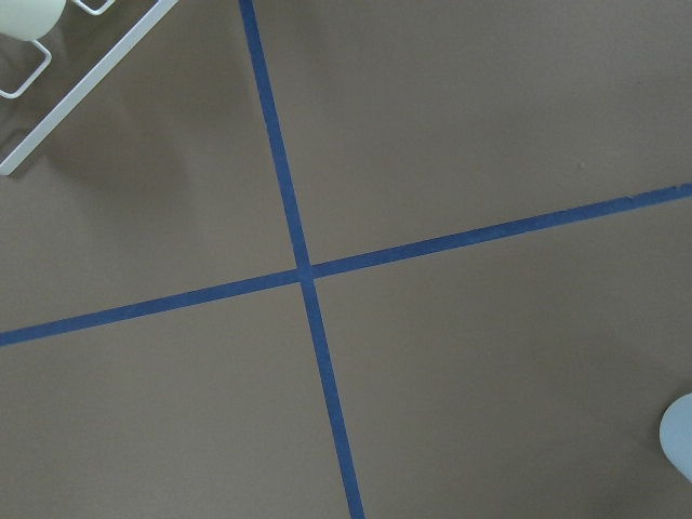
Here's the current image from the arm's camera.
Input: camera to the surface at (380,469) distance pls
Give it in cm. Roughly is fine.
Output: 36 centimeters, roughly.
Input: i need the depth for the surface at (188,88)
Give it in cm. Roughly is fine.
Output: That's 37 centimeters.
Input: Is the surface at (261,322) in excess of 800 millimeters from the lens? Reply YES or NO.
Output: NO.
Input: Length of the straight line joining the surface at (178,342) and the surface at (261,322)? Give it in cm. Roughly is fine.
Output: It's about 6 centimeters.
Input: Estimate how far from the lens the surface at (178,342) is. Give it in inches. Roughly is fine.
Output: I'd say 14 inches.
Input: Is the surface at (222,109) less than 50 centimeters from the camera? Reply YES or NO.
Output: YES.
